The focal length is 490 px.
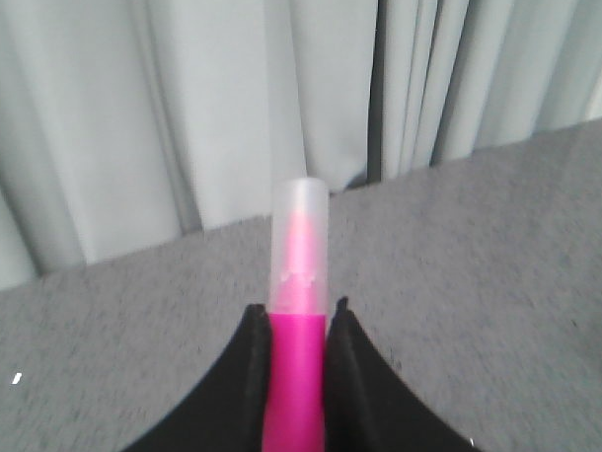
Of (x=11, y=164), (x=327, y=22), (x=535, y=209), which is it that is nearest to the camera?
(x=11, y=164)

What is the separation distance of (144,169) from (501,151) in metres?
0.47

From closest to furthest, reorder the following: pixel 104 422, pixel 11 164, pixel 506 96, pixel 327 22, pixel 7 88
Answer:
1. pixel 104 422
2. pixel 7 88
3. pixel 11 164
4. pixel 327 22
5. pixel 506 96

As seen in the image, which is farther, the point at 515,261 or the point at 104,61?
the point at 515,261

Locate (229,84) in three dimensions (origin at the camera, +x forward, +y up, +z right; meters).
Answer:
(0.421, 0.124, -0.062)

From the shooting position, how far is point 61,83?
356 mm

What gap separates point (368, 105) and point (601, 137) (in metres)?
0.38

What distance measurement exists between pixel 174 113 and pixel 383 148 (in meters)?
0.27

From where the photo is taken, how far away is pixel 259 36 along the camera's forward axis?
15.63 inches

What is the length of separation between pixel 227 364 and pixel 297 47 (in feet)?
1.42

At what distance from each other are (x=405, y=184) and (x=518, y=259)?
0.16 metres

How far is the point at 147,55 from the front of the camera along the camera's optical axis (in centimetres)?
40.3

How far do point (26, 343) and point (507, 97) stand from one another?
0.64 meters

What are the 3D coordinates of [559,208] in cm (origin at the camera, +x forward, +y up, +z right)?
(55.8, 2.0, 29.4)

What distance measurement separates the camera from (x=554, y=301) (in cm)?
44.3

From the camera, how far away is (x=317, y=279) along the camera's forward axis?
0.11 meters

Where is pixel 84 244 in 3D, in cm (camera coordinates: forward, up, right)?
(45.1, -1.7, -19.9)

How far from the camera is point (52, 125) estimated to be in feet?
1.22

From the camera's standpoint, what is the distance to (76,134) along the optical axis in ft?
1.26

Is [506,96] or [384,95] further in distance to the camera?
[506,96]

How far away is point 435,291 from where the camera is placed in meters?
0.45

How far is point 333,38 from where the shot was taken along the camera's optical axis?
1.598 feet
